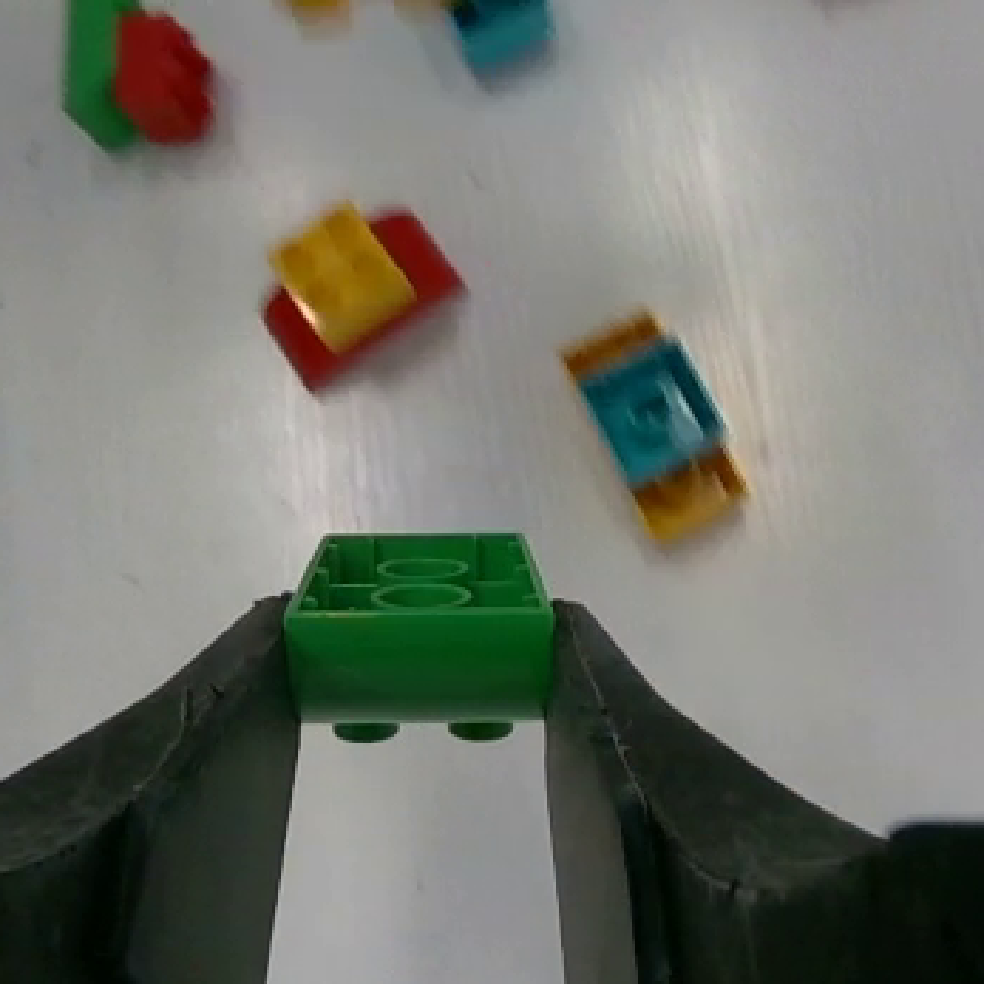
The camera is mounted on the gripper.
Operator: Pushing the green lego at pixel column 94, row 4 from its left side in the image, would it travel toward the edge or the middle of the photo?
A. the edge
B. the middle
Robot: B
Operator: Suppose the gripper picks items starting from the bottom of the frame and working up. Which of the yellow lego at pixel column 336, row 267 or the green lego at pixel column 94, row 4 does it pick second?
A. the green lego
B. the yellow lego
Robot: A
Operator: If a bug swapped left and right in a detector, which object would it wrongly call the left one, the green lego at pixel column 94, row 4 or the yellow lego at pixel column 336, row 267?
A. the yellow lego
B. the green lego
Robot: A
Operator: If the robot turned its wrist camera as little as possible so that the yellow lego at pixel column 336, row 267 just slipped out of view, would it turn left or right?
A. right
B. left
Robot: A
